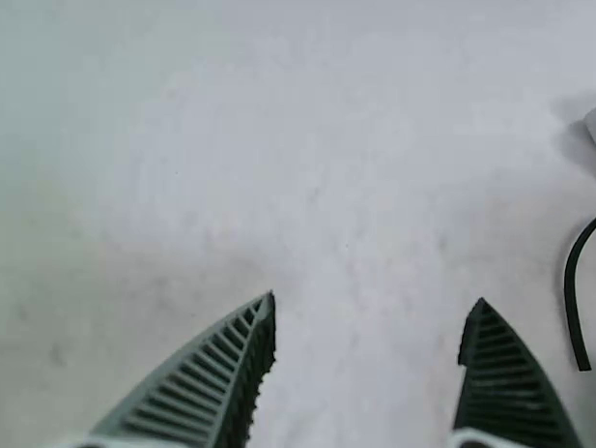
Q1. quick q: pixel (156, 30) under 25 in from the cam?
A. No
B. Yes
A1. B.

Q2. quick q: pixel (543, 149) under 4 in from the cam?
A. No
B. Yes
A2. A.

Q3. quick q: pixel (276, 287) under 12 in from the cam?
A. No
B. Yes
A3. B.

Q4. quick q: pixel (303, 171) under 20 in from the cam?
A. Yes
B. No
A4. A.

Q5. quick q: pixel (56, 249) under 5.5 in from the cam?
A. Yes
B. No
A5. B.

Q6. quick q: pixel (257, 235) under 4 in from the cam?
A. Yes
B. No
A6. B.

